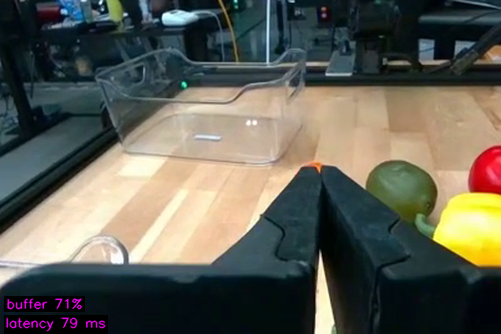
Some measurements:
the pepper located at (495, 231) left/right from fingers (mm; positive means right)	+125
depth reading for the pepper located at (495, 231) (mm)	256
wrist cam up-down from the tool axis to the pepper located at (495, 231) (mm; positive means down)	+102
